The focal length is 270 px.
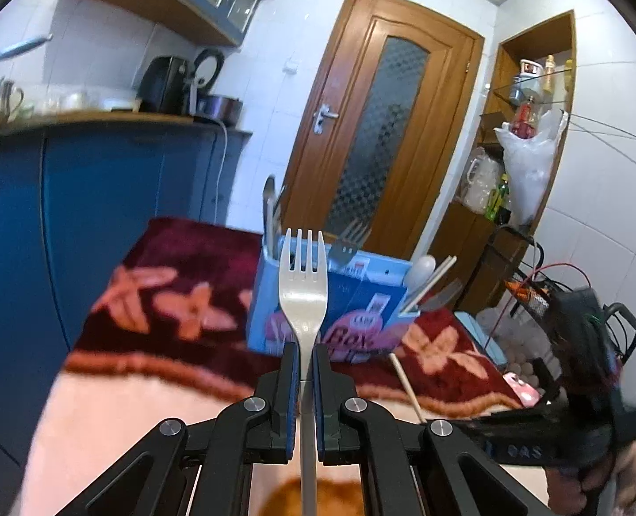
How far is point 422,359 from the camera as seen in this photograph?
0.335 m

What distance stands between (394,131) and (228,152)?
0.900m

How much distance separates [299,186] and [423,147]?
75.3 cm

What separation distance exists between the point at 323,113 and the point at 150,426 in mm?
1517

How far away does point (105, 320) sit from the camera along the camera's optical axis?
23.4cm

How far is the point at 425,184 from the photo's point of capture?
146.8 centimetres

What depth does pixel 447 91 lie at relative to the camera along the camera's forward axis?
4.074 feet

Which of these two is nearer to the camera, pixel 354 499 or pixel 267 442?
pixel 267 442

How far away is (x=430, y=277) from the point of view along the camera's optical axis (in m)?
0.320

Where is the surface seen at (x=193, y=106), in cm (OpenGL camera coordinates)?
(-51.1, 65.1, -93.5)

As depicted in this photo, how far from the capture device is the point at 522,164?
24.38 inches

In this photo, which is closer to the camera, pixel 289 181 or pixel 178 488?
pixel 178 488

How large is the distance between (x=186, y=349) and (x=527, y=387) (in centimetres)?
64.5

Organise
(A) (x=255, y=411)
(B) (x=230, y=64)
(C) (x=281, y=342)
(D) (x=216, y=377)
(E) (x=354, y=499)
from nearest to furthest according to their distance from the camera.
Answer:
1. (A) (x=255, y=411)
2. (E) (x=354, y=499)
3. (D) (x=216, y=377)
4. (C) (x=281, y=342)
5. (B) (x=230, y=64)

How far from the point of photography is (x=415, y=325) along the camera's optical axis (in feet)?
1.363

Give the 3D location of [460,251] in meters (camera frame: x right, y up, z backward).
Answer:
(0.647, 0.039, -1.122)

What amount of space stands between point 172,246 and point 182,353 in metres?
0.230

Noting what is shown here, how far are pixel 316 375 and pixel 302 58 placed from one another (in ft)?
5.434

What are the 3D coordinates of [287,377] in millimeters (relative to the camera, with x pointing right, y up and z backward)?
(-11, -42, -89)

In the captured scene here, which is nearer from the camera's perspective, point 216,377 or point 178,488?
point 178,488

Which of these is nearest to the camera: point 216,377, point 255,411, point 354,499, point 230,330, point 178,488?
point 178,488

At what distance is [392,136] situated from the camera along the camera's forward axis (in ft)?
4.549

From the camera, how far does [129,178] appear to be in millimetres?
620
